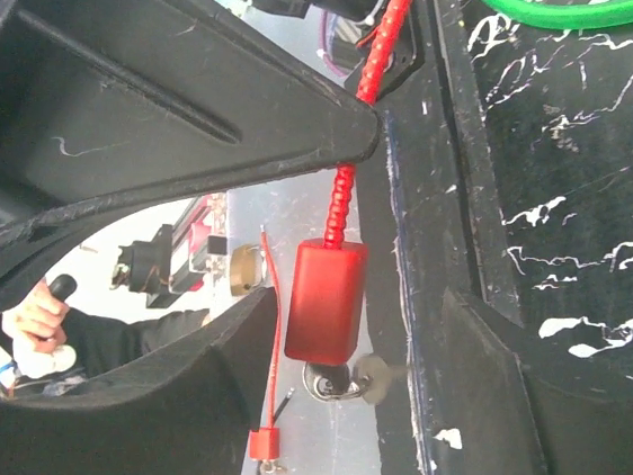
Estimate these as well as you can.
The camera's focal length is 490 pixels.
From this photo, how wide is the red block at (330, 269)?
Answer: 0.7 in
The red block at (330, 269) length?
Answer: 1.2 in
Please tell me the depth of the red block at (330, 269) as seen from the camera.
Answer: 4.9 in
